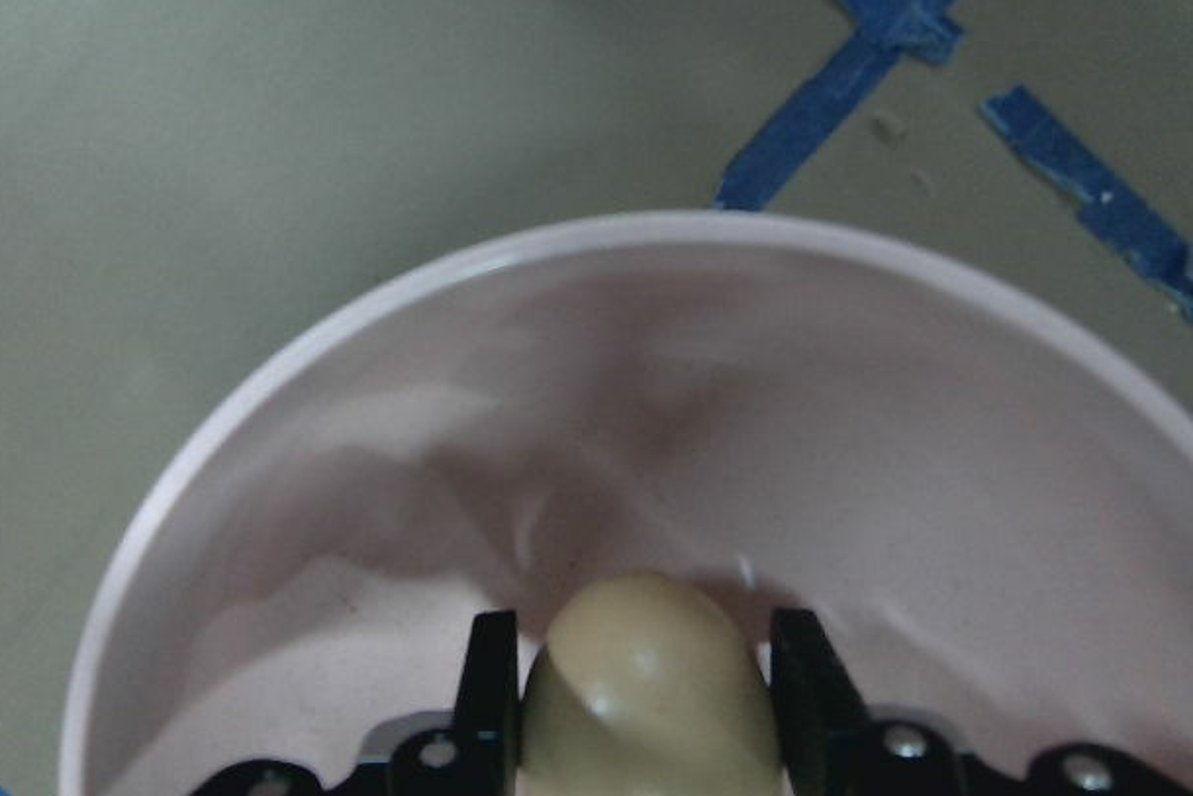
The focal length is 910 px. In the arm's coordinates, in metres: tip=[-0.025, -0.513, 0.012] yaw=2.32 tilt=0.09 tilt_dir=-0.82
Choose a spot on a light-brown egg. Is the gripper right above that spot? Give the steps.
Light-brown egg: pixel (649, 702)
Spot straight below the gripper: (641, 667)
Offset right in the picture ≈ 0.002 m
Offset up in the picture ≈ 0.008 m (as if seen from straight overhead; perspective puts the point's pixel below the landing spot)
Picture right, in the arm's axes = (cos(yaw), sin(yaw)) = (cos(2.32), sin(2.32)) = (-0.681, 0.732)
Picture up, in the arm's axes = (-sin(yaw), cos(yaw)) = (-0.732, -0.681)
Move = offset right * picture right + offset up * picture up = 0.002 * (-0.681, 0.732) + 0.008 * (-0.732, -0.681) = (-0.007, -0.004) m
New position = tip + move = (-0.025, -0.513) + (-0.007, -0.004) = (-0.032, -0.517) m
Distance to move = sqrt((-0.007)^2 + (-0.004)^2) = 0.008 m
Lined up (within 0.02 m)? 0.008 < 0.02, so yes
